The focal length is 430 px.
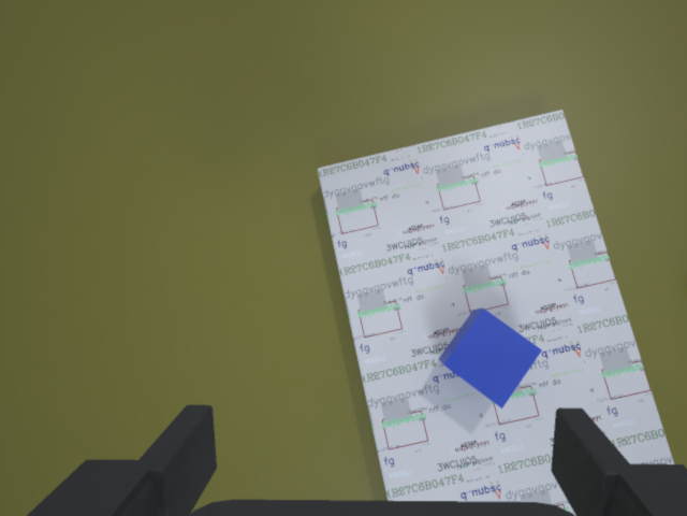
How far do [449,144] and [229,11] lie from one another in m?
0.196

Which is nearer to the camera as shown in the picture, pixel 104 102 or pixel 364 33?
pixel 364 33

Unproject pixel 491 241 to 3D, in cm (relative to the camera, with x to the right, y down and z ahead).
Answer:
(8.7, -1.0, 24.8)

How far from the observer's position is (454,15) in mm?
301

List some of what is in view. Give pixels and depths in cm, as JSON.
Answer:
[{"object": "book", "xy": [503, 258], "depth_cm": 24.5}, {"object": "cube", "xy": [490, 356], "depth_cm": 20.6}]

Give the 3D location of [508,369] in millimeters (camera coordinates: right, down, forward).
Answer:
(80, 54, 204)

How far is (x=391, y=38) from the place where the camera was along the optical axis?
0.305 m

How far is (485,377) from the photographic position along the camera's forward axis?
0.205 metres

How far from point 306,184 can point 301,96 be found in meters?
0.065

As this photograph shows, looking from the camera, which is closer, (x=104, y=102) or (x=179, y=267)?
(x=179, y=267)

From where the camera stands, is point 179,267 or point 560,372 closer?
point 560,372

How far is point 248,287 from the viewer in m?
0.293

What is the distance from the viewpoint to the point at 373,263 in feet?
0.841

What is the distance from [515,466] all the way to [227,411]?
17.6 cm

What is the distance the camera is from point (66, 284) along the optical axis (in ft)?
1.023

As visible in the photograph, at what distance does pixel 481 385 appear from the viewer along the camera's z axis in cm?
20.5

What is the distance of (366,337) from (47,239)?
9.22 inches

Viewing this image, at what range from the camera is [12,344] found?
311 mm
